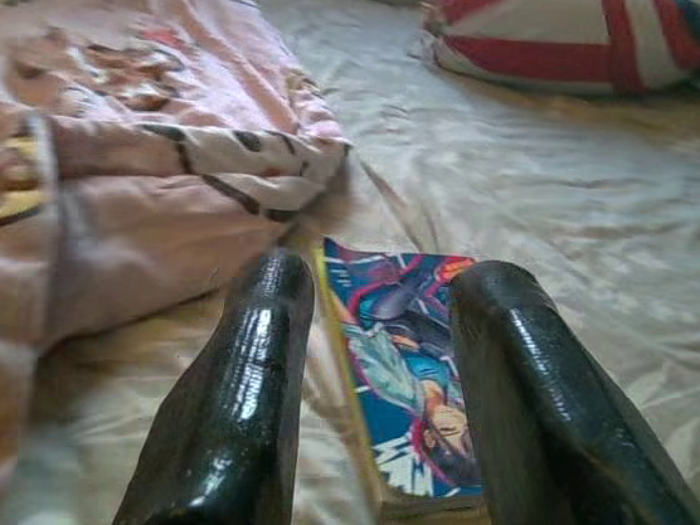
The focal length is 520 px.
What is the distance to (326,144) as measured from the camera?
44.8 cm

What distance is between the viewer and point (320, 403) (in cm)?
28.8

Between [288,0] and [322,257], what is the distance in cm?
92.1

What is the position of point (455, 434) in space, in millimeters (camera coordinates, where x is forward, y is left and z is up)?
(280, -58, -95)

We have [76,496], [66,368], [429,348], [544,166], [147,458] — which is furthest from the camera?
[544,166]

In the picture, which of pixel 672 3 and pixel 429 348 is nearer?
pixel 429 348

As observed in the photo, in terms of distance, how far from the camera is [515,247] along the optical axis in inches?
18.81

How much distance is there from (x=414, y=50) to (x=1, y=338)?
0.885 metres

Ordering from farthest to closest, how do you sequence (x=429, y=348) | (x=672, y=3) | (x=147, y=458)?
1. (x=672, y=3)
2. (x=429, y=348)
3. (x=147, y=458)

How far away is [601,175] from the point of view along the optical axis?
2.182ft

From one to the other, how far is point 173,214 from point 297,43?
2.102ft

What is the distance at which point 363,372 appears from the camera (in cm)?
29.7

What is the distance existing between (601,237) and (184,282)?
423 mm

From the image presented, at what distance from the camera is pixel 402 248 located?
437mm

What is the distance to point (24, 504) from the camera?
0.217m

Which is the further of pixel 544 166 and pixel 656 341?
pixel 544 166

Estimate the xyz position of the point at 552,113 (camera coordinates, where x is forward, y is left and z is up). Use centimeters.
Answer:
(82.9, -33.2, 24.4)

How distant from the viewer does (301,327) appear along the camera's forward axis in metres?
0.085

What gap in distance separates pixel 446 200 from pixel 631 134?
1.595ft

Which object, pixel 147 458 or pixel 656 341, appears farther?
pixel 656 341

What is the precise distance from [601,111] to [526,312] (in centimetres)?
94.2

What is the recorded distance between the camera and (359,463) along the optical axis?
0.859 feet

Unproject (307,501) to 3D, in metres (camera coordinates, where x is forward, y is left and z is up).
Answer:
(0.242, 0.020, -0.115)
